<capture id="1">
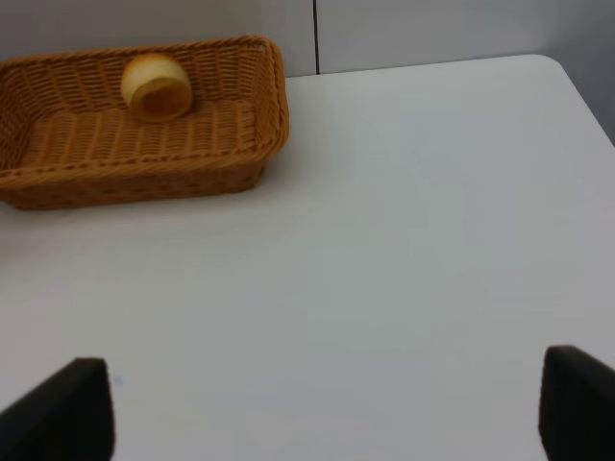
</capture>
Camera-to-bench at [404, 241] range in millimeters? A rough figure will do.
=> 497 mm.
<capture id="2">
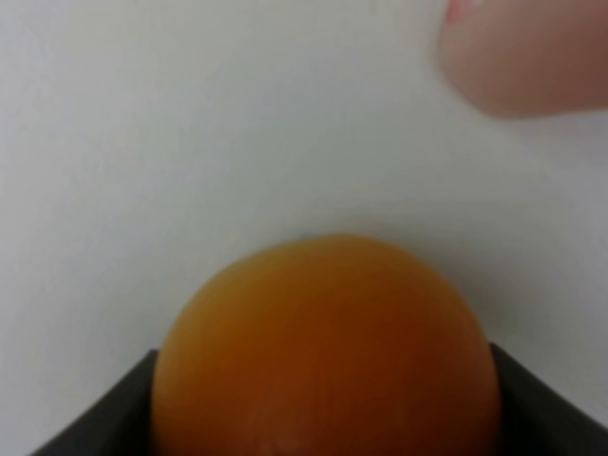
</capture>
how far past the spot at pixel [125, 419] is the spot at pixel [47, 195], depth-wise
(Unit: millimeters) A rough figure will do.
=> 24 mm.
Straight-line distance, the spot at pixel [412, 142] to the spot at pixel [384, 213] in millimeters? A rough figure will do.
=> 17 mm.
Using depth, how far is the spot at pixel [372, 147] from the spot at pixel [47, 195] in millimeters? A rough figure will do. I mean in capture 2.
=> 72 mm.
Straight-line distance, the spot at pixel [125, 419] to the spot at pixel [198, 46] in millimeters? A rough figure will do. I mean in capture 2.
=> 75 mm.
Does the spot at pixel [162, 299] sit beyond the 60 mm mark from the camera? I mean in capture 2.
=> Yes.
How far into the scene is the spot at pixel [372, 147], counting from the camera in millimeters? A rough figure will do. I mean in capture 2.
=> 129 mm.
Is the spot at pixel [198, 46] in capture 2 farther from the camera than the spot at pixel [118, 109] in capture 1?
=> No.
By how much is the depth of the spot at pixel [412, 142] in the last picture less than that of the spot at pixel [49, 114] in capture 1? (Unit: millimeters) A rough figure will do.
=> 505 mm.
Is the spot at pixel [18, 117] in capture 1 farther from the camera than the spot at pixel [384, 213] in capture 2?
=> Yes.
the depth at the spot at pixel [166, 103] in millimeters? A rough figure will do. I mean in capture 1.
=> 599 mm.
